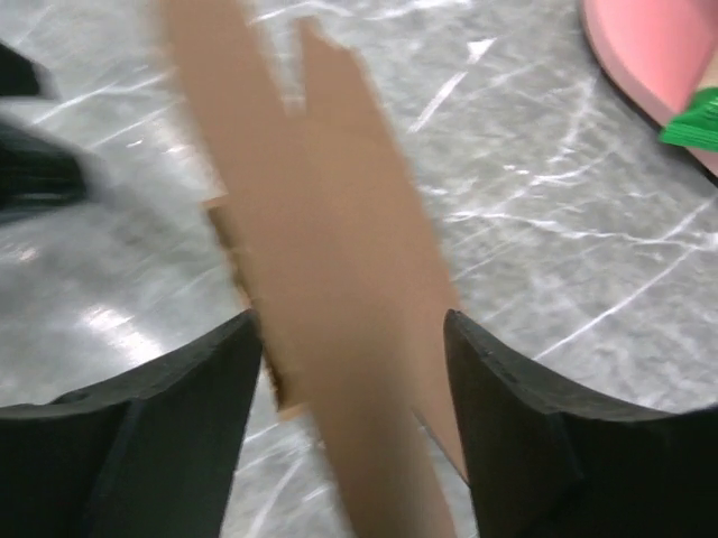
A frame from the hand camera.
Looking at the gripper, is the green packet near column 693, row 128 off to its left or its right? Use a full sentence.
Aligning the TCP with the green packet near column 693, row 128 requires a shift to the right.
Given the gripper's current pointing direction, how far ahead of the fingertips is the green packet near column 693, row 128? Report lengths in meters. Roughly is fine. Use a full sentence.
Depth-wise, along the approach, the green packet near column 693, row 128 lies in front of the fingers by 0.17 m.
